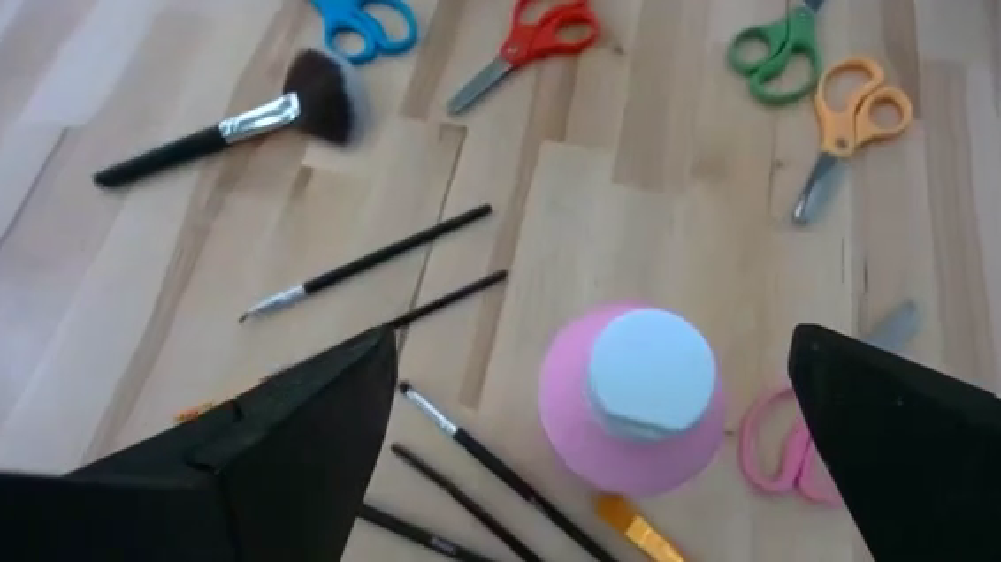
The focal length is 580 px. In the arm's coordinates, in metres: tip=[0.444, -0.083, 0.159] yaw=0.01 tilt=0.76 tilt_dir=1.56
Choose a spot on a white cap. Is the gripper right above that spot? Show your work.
White cap: at (651, 366)
Going straight down, the gripper lands at: (589, 364)
Error right in the image ≈ 0.013 m
Error up in the image ≈ 0.000 m
Image right, in the arm's axes = (cos(yaw), sin(yaw)) = (cos(0.01), sin(0.01)) = (1.000, 0.010)
Image up, in the arm's axes = (-sin(yaw), cos(yaw)) = (-0.010, 1.000)
Move = error right · image right + error up · image up = 0.013 · (1.000, 0.010) + 0.000 · (-0.010, 1.000) = (0.013, 0.000) m
Goal = tip + move = (0.444, -0.083) + (0.013, 0.000) = (0.457, -0.083) m
Length of the move = √(0.013² + 0.000²) = 0.013 m
Lined up (within 0.02 m)? 0.013 < 0.02, so yes
